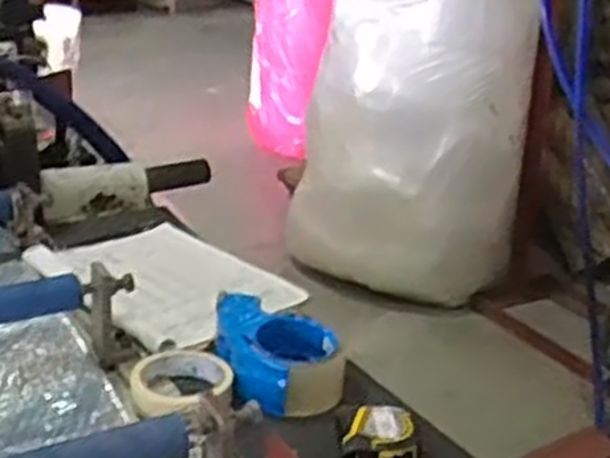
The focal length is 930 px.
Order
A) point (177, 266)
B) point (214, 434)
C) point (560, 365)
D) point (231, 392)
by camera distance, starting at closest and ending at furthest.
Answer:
point (214, 434), point (231, 392), point (177, 266), point (560, 365)

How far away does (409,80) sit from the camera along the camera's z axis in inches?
100.09

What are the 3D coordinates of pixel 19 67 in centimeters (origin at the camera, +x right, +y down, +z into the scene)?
(-40.4, -22.9, 128.5)

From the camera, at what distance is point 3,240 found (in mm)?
1126

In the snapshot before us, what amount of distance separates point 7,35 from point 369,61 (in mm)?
1477

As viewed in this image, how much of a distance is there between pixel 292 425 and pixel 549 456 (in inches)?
53.25

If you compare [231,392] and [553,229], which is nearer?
[231,392]

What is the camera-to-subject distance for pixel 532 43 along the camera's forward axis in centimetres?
239.3

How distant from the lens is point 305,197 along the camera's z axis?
9.125 ft

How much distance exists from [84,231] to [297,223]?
1578 millimetres

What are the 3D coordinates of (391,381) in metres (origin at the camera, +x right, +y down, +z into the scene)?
(0.260, 0.463, 2.851)

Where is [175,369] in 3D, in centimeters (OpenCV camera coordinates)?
(-12.6, 13.7, 89.6)

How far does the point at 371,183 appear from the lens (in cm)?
262.4

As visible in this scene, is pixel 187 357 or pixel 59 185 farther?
pixel 59 185

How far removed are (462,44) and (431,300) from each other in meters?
0.720

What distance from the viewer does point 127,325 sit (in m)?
0.965

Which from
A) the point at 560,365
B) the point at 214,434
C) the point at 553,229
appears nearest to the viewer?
the point at 214,434

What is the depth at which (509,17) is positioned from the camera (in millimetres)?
2436

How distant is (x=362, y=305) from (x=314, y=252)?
8.47 inches

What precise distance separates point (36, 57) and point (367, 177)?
143.1 cm

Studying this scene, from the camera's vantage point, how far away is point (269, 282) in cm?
108.6

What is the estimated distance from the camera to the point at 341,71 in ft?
8.819

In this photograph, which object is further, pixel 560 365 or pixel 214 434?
pixel 560 365
